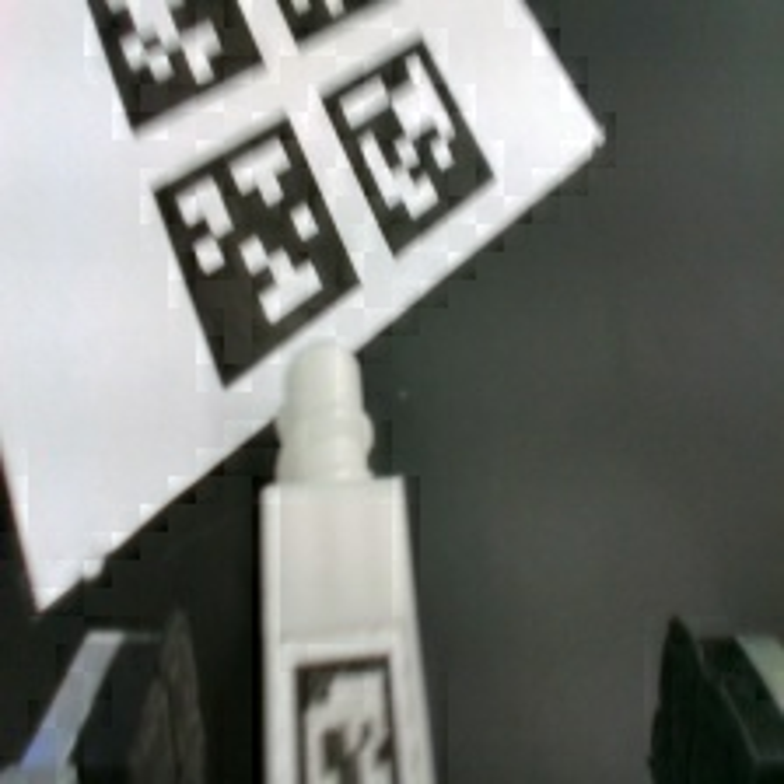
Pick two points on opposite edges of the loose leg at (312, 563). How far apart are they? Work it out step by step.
Actual size ≈ 3.1 cm
Endpoints: (259, 565), (410, 562)
Size in pixels = √((410 - 259)² + (565 - 562)²) = 151 px
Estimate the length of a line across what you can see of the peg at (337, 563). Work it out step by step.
Actual size ≈ 2.9 cm
Endpoints: (262, 566), (406, 562)
Size in pixels = √((406 - 262)² + (566 - 562)²) = 144 px
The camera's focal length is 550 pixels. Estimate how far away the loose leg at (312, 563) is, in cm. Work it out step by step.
Distance from the camera = focal length · actual size / size in pixels = 550 · 3.1 / 151 = 11.3 cm
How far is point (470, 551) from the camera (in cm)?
15.4
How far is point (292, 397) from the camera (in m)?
0.134
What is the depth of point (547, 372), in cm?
17.9
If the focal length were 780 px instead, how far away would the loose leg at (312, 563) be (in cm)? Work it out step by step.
Distance from the camera = focal length · actual size / size in pixels = 780 · 3.1 / 151 = 16.0 cm
